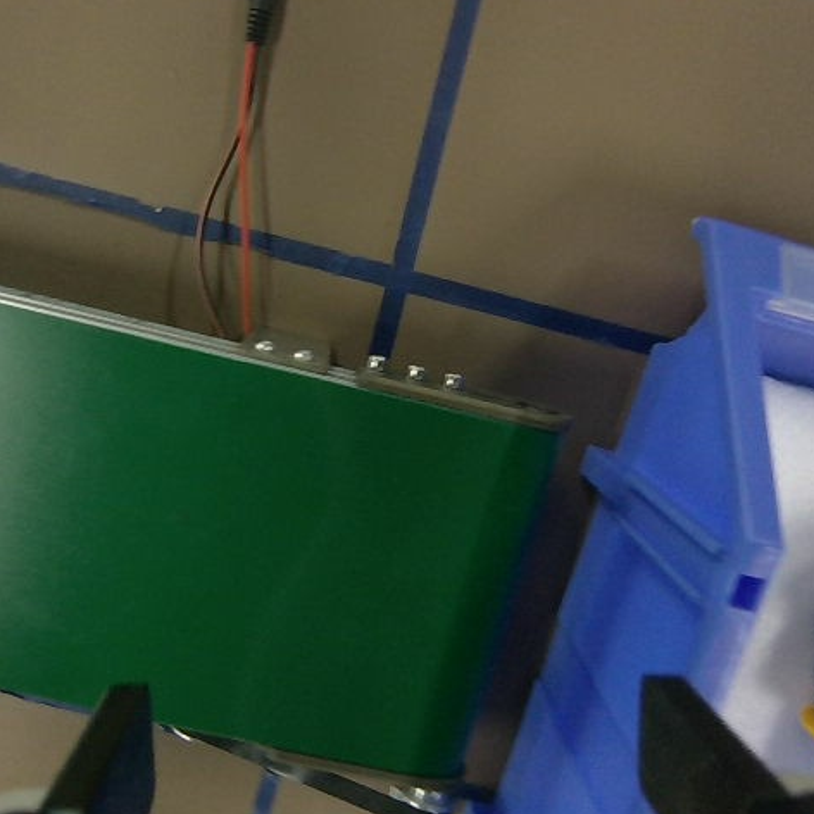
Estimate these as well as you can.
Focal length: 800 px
Question: Align with the blue bin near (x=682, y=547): left or right?
Answer: I'm going with right.

Question: Depth to the blue bin, please.
Answer: Roughly 0.265 meters from the viewpoint.

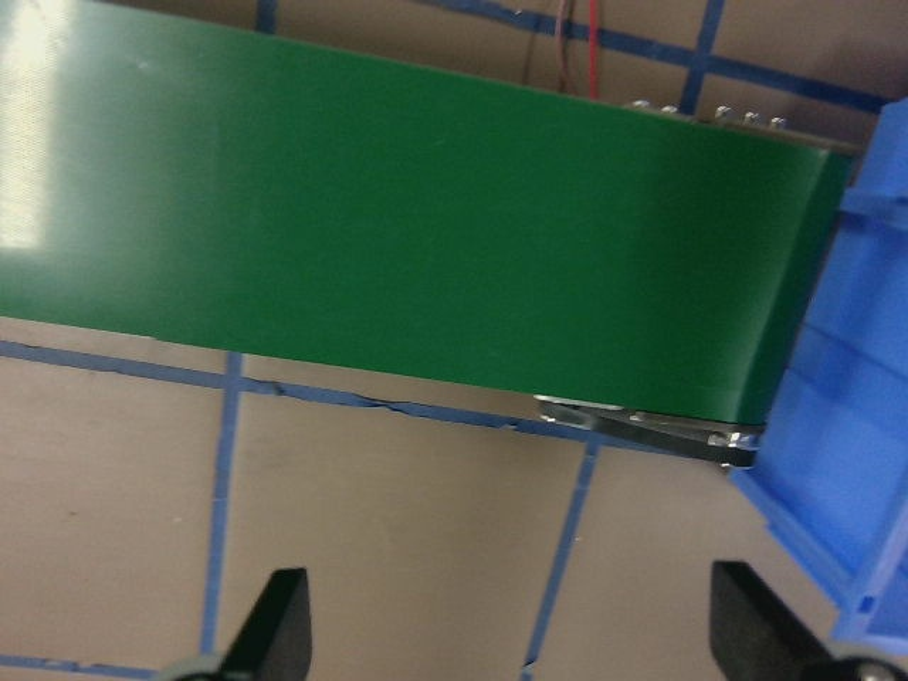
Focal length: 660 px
Question: Align with the blue bin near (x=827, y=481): left or right?
Answer: I'm going with right.

Question: Depth to the blue bin, please.
Answer: Roughly 0.376 meters from the viewpoint.

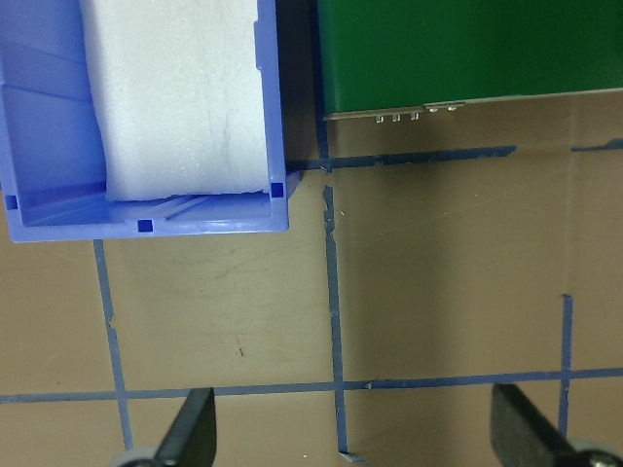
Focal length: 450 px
Question: Align with the blue bin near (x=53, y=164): left or right?
Answer: I'm going with left.

Question: Depth to the blue bin, please.
Answer: Roughly 0.356 meters from the viewpoint.

